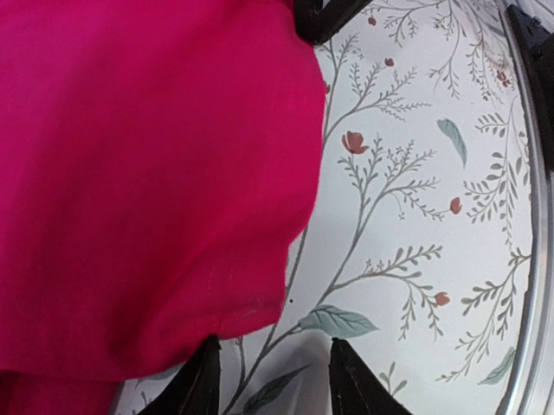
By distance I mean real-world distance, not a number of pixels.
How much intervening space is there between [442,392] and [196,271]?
0.376 ft

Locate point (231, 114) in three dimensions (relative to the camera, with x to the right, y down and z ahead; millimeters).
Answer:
(-17, -35, 110)

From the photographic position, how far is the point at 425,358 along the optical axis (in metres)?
0.100

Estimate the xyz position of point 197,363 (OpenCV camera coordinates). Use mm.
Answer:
(-22, 46, 75)

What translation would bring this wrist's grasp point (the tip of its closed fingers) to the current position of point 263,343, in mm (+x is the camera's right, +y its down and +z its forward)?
(-4, -1, 5)

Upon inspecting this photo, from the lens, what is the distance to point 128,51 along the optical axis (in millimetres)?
113

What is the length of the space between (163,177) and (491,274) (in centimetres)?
15.0

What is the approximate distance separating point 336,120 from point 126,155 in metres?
0.090

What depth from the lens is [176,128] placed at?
10.7 cm

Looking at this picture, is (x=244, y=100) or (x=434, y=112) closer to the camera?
(x=244, y=100)

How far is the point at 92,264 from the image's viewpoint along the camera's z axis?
0.086 metres

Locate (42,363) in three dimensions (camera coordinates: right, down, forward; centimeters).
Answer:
(-8.1, 5.6, 7.1)

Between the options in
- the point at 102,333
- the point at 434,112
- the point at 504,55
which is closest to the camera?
the point at 102,333

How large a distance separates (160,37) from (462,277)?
0.577 ft

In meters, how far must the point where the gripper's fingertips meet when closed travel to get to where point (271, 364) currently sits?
0.007

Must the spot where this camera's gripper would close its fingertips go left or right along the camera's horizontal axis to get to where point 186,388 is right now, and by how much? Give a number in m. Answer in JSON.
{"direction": "left", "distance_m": 0.023}

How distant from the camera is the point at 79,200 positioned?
0.093 meters

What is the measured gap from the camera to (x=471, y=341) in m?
0.102

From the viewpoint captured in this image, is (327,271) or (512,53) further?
(512,53)

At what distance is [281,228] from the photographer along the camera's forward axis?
0.106 m

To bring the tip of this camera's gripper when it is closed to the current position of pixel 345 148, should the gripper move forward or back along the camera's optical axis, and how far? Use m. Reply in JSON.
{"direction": "forward", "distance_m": 0.030}

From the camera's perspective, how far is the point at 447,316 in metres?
0.105

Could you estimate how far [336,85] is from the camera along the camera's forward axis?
0.134 metres

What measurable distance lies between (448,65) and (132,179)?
18.5cm

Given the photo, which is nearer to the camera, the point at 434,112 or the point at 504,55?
the point at 434,112

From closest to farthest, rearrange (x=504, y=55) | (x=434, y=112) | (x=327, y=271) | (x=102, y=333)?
(x=102, y=333) < (x=327, y=271) < (x=434, y=112) < (x=504, y=55)

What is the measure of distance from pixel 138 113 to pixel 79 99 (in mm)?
33
